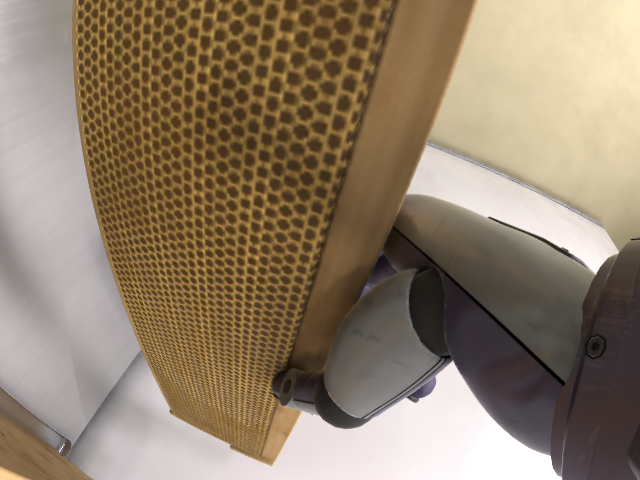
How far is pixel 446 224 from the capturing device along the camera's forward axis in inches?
3.48

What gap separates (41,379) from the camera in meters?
0.258

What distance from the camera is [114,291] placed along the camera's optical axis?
0.375m

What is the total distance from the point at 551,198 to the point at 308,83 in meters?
1.921

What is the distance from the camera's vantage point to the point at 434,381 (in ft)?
0.392

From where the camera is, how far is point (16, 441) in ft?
0.477

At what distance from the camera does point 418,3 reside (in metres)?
0.058

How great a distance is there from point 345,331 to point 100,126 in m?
0.118

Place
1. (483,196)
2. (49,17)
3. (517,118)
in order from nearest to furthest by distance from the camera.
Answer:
(49,17), (483,196), (517,118)

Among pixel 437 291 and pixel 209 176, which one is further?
pixel 209 176

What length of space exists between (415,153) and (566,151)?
6.264ft

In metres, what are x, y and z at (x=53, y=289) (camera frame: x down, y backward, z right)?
(0.052, -0.264, -0.280)

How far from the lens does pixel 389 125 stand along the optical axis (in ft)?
0.256

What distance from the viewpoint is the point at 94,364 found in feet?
1.179

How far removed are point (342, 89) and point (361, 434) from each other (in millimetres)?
535

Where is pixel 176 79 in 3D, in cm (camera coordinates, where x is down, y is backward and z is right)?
(-4.8, -8.5, -4.3)

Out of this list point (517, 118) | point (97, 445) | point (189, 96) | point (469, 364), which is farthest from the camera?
point (517, 118)

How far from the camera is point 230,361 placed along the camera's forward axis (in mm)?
176

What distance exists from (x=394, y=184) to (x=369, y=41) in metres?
0.038

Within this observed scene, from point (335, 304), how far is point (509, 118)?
1.746m

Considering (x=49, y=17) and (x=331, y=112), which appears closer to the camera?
(x=331, y=112)

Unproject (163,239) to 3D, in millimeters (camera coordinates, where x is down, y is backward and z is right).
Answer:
(0, -130, -67)

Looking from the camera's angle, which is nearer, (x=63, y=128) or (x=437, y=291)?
(x=437, y=291)
